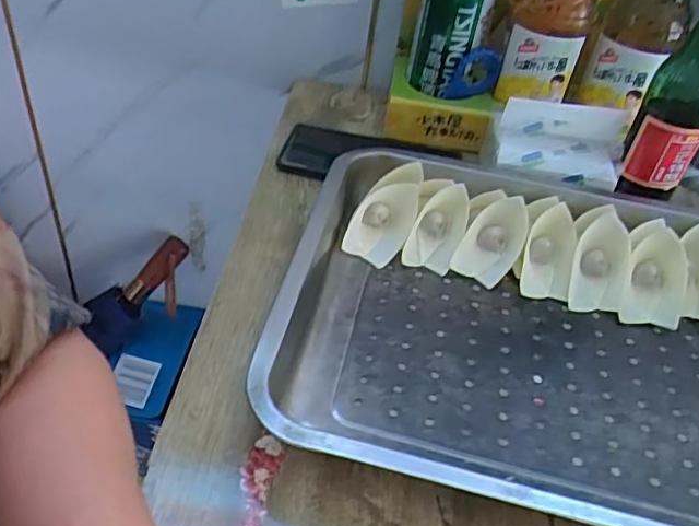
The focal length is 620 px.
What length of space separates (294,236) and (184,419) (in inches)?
7.13

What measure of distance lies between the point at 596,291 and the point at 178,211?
56.7 centimetres

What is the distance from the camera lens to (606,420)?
40.2cm

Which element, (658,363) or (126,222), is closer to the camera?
(658,363)

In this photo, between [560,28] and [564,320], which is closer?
[564,320]

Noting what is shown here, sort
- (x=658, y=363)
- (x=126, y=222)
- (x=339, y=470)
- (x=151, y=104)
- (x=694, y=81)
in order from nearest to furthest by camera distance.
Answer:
(x=339, y=470)
(x=658, y=363)
(x=694, y=81)
(x=151, y=104)
(x=126, y=222)

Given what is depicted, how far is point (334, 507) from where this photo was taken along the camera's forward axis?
336 millimetres

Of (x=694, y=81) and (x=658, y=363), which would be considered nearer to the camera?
(x=658, y=363)

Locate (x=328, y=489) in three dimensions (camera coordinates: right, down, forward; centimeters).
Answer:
(-1.2, 12.4, 34.2)

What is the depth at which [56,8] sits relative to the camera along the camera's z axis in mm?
670

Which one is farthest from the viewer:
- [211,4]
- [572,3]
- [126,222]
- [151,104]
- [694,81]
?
[126,222]

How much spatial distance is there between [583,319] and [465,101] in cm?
25.5

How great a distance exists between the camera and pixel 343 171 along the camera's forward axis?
1.674 ft

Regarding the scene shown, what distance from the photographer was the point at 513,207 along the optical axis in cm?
49.4

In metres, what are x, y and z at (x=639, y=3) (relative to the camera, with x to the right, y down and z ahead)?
(0.263, -0.235, 0.576)

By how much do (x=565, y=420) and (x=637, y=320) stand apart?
12.1 cm

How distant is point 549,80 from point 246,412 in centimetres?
42.6

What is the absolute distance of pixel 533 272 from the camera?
1.603 ft

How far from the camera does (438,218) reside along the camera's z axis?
19.93 inches

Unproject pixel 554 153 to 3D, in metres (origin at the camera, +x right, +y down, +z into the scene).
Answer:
(0.174, -0.093, 0.539)

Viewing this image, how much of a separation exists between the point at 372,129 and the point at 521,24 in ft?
0.556

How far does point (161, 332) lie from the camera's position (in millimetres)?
953

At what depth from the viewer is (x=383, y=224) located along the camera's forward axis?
0.503m
